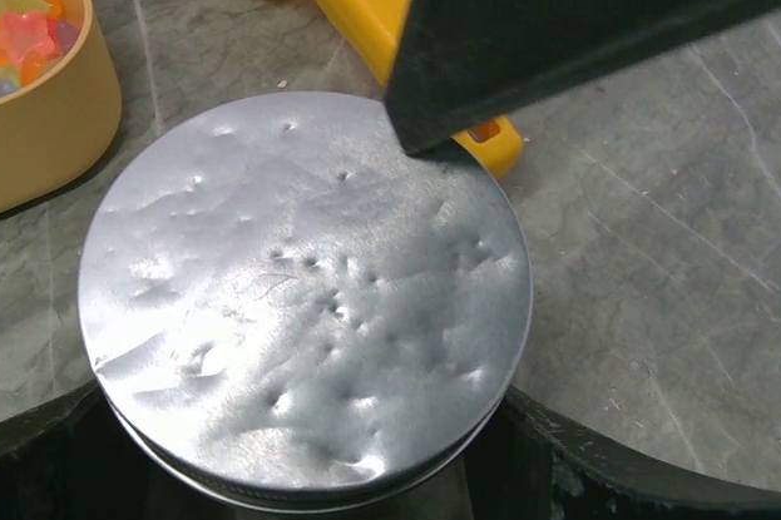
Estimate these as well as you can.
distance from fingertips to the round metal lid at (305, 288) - 6 centimetres
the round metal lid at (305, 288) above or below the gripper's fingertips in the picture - above
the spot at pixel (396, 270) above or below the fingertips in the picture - above
